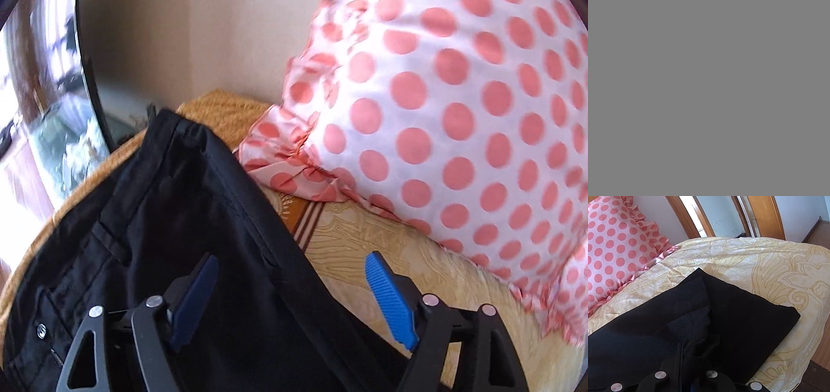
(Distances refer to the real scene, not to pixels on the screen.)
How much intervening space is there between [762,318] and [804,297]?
57 millimetres

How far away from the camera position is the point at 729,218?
2361 millimetres

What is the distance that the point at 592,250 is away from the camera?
0.318m

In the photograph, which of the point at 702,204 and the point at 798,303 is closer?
the point at 798,303

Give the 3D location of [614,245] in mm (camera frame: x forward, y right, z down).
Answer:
(352, -285, -163)

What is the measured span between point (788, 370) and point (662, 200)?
2.416 ft

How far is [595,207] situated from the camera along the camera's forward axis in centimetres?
30.3

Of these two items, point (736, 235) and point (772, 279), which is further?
point (736, 235)

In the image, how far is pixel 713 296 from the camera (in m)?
0.160

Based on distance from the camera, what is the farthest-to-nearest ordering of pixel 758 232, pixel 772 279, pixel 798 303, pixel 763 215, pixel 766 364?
pixel 758 232 > pixel 763 215 > pixel 772 279 > pixel 798 303 > pixel 766 364

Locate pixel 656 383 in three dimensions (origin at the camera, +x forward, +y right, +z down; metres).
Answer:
(0.059, -0.026, 0.046)

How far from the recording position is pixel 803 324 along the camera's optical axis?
4.09 inches

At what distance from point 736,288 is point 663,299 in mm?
96

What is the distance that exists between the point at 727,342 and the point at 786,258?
15.7 centimetres

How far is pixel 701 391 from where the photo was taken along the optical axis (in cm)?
6.2

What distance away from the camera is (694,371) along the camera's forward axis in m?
0.078

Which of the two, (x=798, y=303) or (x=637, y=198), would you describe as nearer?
(x=798, y=303)

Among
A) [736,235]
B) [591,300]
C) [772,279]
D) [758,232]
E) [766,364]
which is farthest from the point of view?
[736,235]

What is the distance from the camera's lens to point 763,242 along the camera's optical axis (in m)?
0.256

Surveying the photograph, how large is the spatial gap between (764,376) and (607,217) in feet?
1.777

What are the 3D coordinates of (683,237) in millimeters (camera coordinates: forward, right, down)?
(657, -118, -281)

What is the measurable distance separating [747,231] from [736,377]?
9.037 feet

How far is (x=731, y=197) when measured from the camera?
2201mm
